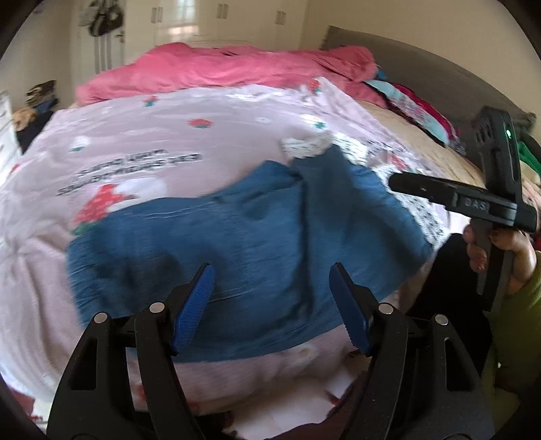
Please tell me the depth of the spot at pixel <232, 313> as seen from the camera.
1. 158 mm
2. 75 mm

1

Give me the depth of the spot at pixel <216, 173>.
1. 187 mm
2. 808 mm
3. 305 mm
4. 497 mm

3

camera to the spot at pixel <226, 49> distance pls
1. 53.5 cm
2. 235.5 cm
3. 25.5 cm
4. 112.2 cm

4

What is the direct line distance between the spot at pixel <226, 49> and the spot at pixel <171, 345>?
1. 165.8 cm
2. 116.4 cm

1

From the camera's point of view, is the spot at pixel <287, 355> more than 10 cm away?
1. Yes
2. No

1

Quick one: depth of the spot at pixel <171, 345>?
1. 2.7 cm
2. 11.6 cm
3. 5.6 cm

3

